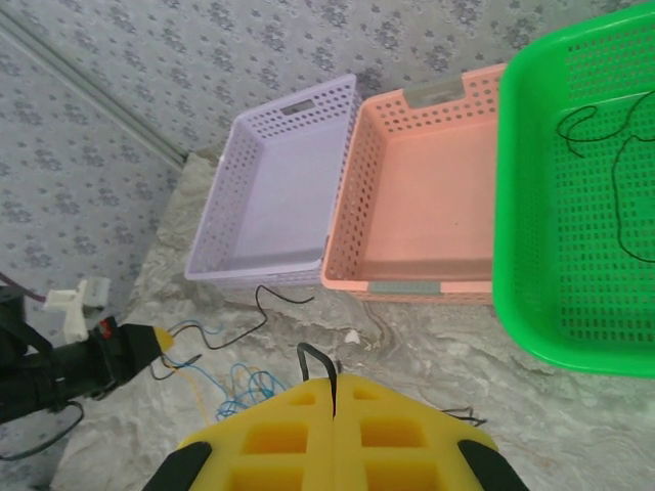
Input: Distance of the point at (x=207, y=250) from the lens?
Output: around 64.7cm
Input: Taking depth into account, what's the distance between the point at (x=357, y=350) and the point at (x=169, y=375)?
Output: around 33.9cm
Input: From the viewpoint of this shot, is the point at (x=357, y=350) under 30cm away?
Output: nope
